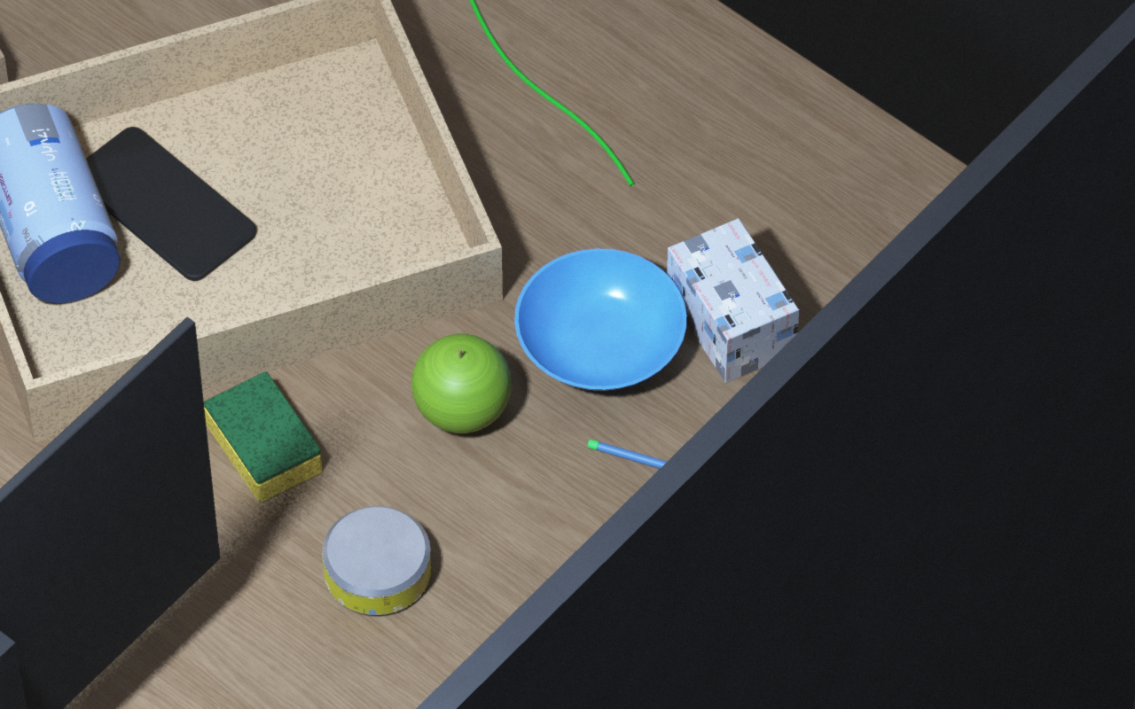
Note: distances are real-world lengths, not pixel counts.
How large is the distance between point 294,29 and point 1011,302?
2.587ft

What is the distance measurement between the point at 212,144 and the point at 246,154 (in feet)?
0.101

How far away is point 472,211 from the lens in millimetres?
4072

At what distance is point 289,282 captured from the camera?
13.481 ft

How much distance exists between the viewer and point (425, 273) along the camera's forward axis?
403.1 cm

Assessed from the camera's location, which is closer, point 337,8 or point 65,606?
point 65,606

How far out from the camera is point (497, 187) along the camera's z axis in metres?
4.168

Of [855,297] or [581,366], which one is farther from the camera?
[581,366]

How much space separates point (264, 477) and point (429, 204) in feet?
1.044

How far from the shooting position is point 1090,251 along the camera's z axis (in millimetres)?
3776

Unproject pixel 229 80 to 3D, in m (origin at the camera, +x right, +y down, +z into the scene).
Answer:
(-0.286, -0.232, 4.226)

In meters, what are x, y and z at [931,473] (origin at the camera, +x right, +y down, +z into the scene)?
(0.274, 0.090, 3.773)

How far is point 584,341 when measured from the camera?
407.4 centimetres

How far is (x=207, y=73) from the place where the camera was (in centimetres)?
420.8

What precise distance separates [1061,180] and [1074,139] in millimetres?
41

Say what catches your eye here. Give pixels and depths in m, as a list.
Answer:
- jar (52, 206): 4.047 m
- sponge (262, 436): 3.986 m

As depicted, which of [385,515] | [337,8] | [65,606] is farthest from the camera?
[337,8]

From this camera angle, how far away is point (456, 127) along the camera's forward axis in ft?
13.791
